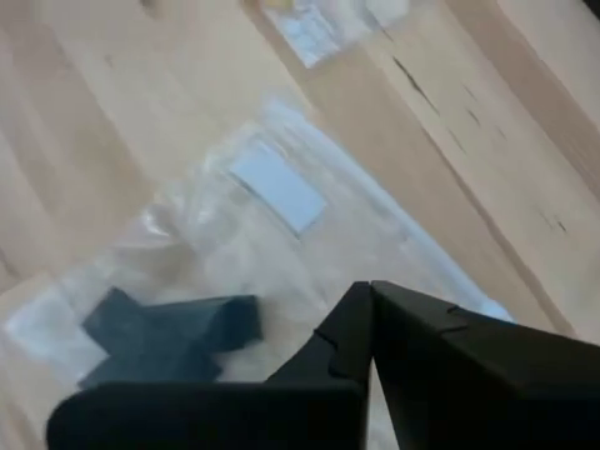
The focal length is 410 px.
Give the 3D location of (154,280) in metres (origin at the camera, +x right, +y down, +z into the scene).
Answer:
(-0.063, 0.024, 0.182)

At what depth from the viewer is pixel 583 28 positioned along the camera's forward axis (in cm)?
22.8

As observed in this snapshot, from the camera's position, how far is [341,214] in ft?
0.64

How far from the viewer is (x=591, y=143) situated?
8.30 inches

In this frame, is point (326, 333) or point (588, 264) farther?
point (588, 264)

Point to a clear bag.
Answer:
(304, 251)

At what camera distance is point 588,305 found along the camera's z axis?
190 mm

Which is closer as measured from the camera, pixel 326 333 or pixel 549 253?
pixel 326 333

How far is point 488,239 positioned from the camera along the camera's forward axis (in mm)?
195

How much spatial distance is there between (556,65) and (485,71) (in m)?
0.04

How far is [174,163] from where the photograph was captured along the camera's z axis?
7.68 inches

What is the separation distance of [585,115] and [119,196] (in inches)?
9.77

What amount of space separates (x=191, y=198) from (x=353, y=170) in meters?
0.08

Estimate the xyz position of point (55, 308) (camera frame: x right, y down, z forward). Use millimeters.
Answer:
(-103, 35, 178)

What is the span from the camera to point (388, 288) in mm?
99

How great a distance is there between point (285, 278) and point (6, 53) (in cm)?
17.1

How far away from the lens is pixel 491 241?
195mm

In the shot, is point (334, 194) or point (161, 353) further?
point (334, 194)
